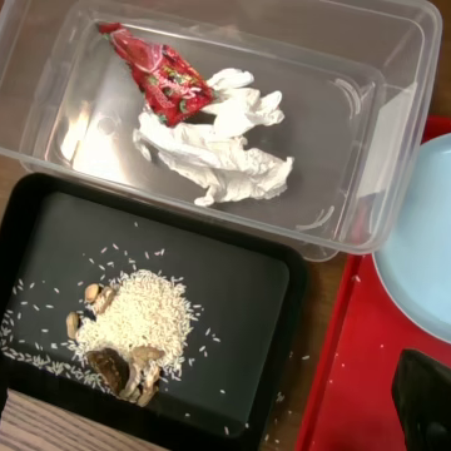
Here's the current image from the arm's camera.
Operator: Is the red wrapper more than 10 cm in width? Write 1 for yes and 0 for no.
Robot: 0
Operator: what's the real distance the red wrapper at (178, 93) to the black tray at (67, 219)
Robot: 15.9 cm.
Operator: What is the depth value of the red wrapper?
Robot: 36.3 cm.
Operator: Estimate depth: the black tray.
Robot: 39.3 cm.
